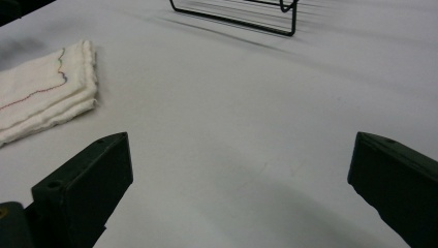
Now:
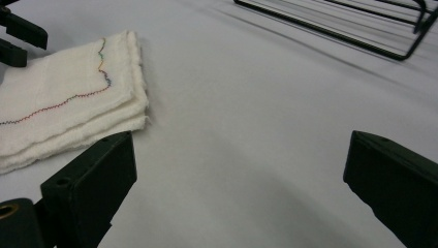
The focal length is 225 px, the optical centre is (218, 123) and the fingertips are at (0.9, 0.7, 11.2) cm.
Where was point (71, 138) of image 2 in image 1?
[32, 122]
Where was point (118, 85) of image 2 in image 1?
[72, 80]
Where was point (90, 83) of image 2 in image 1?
[50, 81]
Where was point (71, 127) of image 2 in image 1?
[32, 114]
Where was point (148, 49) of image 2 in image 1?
[102, 54]
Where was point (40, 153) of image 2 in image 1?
[6, 136]
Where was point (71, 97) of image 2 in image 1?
[33, 93]
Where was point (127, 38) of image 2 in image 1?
[83, 46]
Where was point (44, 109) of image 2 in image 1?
[10, 103]
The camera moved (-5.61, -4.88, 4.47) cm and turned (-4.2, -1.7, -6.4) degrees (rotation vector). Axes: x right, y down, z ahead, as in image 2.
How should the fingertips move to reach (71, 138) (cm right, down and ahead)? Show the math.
Same point in image 1: (32, 122)
Lens distortion: small
Without the rotation = (32, 122) rotated by (4.2, 1.7, 6.4) degrees = (44, 86)
Shift in y = 86 - 138 = -52 px
Pixels from centre = 86 - 123 = -37 px
Depth = (focal length × move down - pixels from centre × move ahead) / shift = (225 × (-4.88) - (-37) × 4.47) / (-52) = (-1098 - (-165.39)) / (-52) = -932.61 / (-52) = 17.9 cm
Right of the camera = (x - centre x) × depth / focal length = (71 - 218) × 17.9 / 225 = -11.7 cm
Down from the camera = (y - centre y) × depth / focal length = (138 - 123) × 17.9 / 225 = 1.2 cm
From the fingertips = (right, down, depth) - fingertips = (-11.7, 1.2, 17.9) - (0.9, 0.7, 11.2) = (-12.6, 0.5, 6.7) cm
Between the fingers? no
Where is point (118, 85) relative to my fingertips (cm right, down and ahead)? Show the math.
Same point in image 1: (72, 80)
Lens distortion: small
Without the rotation = (72, 80) rotated by (4.2, 1.7, 6.4) degrees = (85, 48)
Shift in y = 48 - 85 = -37 px
Pixels from centre = 48 - 123 = -75 px
Depth = (focal length × move down - pixels from centre × move ahead) / shift = (225 × (-4.88) - (-75) × 4.47) / (-37) = (-1098 - (-335.25)) / (-37) = -762.75 / (-37) = 20.6 cm
Right of the camera = (x - centre x) × depth / focal length = (118 - 218) × 20.6 / 225 = -9.2 cm
Down from the camera = (y - centre y) × depth / focal length = (85 - 123) × 20.6 / 225 = -3.5 cm
From the fingertips = (right, down, depth) - fingertips = (-9.2, -3.5, 20.6) - (0.9, 0.7, 11.2) = (-10.1, -4.2, 9.4) cm
Between the fingers? no
